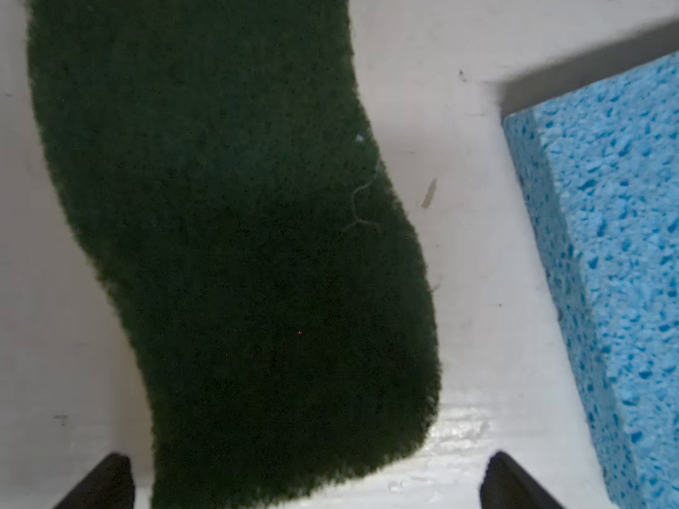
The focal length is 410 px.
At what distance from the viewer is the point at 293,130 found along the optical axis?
8.4 cm

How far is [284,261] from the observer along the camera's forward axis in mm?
87

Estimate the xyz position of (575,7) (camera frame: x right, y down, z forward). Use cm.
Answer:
(6.7, -6.7, 12.3)

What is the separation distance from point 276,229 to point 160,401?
1.63 inches

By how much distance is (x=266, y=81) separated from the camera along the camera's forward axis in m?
0.08

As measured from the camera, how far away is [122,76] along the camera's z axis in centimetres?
7.7

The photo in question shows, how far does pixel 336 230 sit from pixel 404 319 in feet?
0.08

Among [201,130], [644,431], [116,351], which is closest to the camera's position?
[201,130]

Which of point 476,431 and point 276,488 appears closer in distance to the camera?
point 276,488

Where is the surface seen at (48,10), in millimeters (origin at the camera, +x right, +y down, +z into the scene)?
(-57, -45, 75)

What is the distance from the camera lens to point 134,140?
7.8 centimetres

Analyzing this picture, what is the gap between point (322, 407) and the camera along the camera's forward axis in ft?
0.30

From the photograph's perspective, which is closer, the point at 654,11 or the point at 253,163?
the point at 253,163

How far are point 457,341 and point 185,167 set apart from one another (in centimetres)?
8.8

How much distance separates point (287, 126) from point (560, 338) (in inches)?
4.08

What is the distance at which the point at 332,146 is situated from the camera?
8.7cm

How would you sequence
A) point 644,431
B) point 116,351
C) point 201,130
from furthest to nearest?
1. point 644,431
2. point 116,351
3. point 201,130

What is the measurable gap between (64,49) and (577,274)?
0.13m

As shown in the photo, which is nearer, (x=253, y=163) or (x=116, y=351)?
(x=253, y=163)

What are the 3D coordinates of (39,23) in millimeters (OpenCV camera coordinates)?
(-59, -43, 75)

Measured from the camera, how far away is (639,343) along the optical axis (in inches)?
4.83

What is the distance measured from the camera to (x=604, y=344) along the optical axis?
120 mm

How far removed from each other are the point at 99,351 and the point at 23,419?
0.03 m
